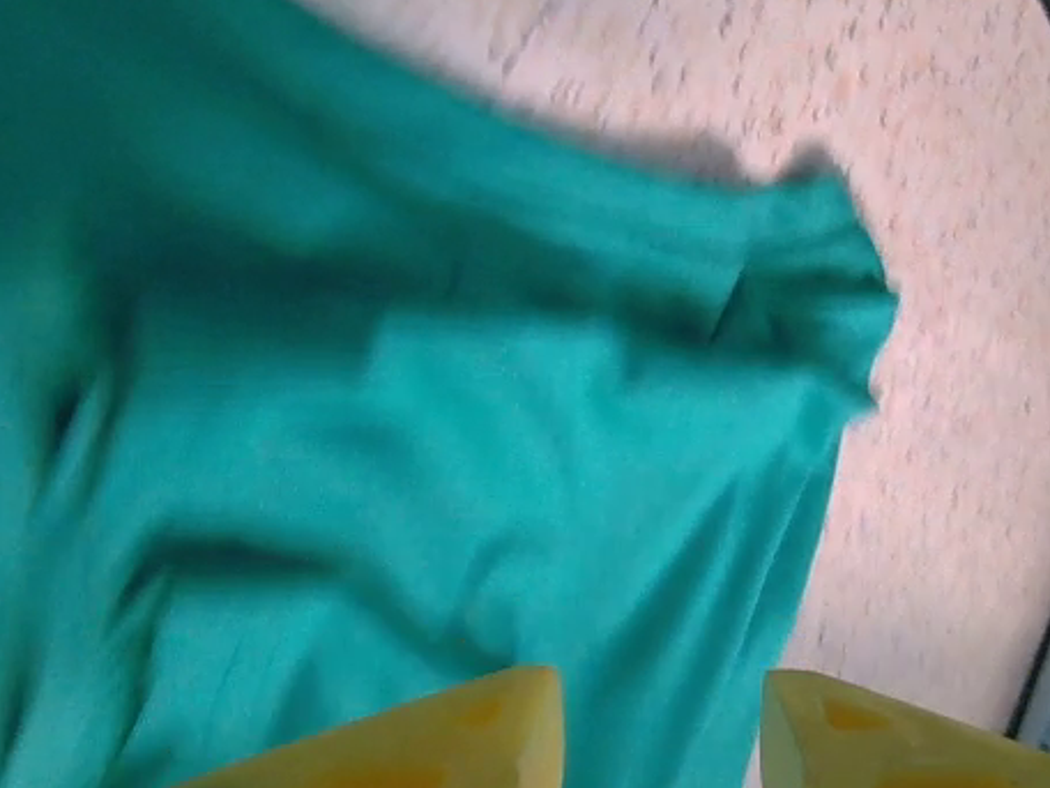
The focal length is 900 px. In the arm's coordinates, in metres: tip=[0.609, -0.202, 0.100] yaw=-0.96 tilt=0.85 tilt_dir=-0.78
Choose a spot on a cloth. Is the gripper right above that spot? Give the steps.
Cloth: at (376, 342)
Going straight down, the gripper lands at: (304, 492)
Error right in the image ≈ 0.012 m
Error up in the image ≈ 0.024 m
Image right, in the arm's axes = (cos(yaw), sin(yaw)) = (cos(-0.96), sin(-0.96)) = (0.574, -0.819)
Image up, in the arm's axes = (-sin(yaw), cos(yaw)) = (0.819, 0.574)
Move = error right · image right + error up · image up = 0.012 · (0.574, -0.819) + 0.024 · (0.819, 0.574) = (0.027, 0.004) m
Target = tip + move = (0.609, -0.202) + (0.027, 0.004) = (0.636, -0.198) m
Distance to move = √(0.027² + 0.004²) = 0.027 m
Lined up (within 0.02 m)? 0.027 ≥ 0.02, so no
